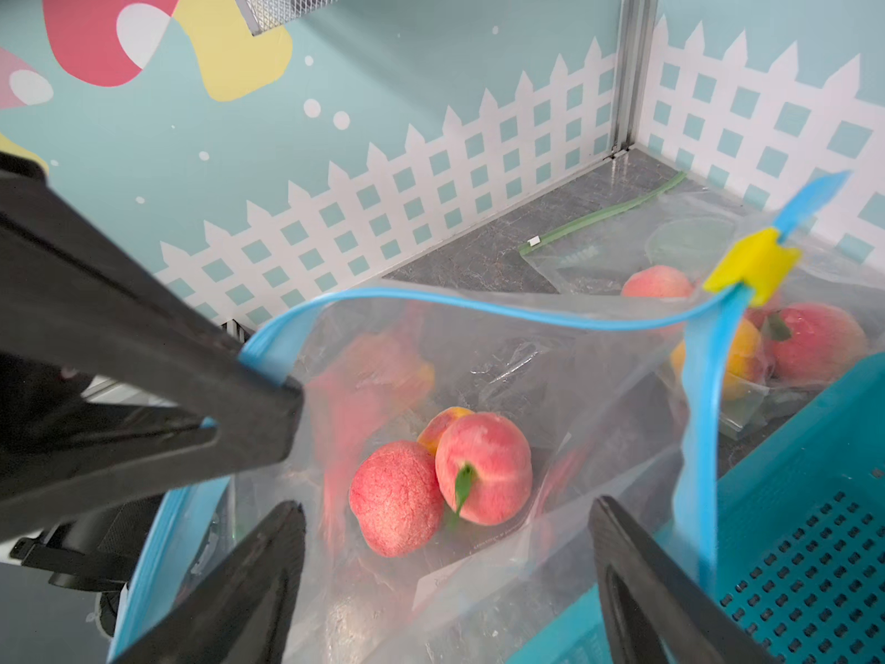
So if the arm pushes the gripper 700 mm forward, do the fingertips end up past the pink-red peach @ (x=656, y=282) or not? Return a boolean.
True

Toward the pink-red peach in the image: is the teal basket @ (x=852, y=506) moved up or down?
up

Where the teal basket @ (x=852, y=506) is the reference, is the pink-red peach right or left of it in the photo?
left

